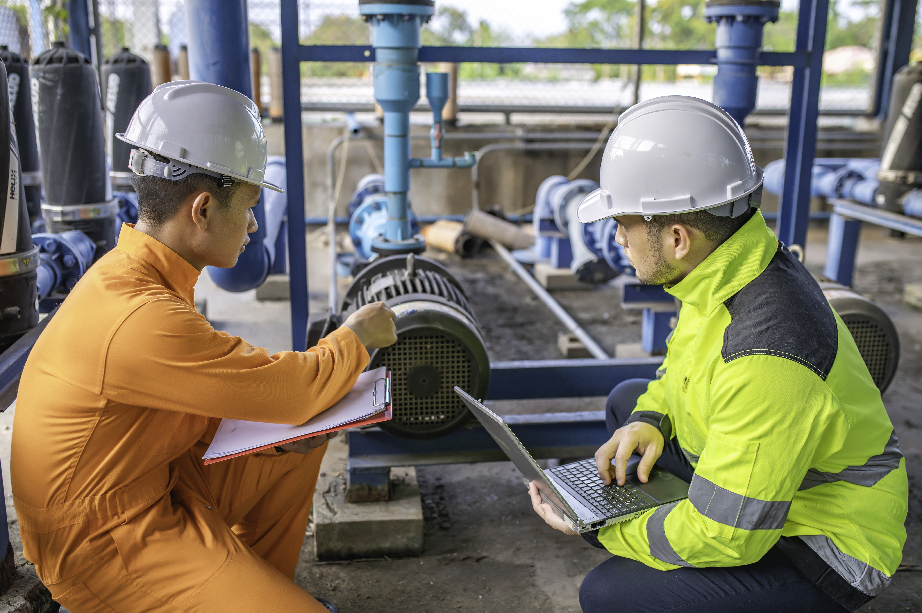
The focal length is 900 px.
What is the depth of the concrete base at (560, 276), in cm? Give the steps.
Opposite edges: (533, 273), (592, 287)
True size ≈ 34.5 cm
Apparent size = √((592 - 533)² + (287 - 273)²) = 61 px
Distance from the camera = focal length · true size / apparent size = 900 · 34.5 / 61 = 509.0 cm
